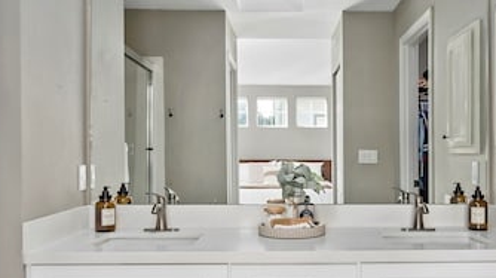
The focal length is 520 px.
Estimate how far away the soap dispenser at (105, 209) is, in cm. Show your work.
Edges: (105, 186), (105, 232)
True size: about 19.8 cm
Size in the image = 232 - 186 = 46 px
Depth = focal length * true size / size in the image = 520 * 19.8 / 46 = 223.8 cm
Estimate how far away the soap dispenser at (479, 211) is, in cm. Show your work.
Edges: (478, 186), (477, 231)
True size: about 19.4 cm
Size in the image = sqrt((478 - 477)^2 + (231 - 186)^2) = 45 px
Depth = focal length * true size / size in the image = 520 * 19.4 / 45 = 224.2 cm
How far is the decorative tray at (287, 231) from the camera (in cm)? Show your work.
Edges: (258, 232), (325, 231)
True size: about 26.8 cm
Size in the image = sqrt((325 - 258)^2 + (232 - 231)^2) = 67 px
Depth = focal length * true size / size in the image = 520 * 26.8 / 67 = 208.0 cm
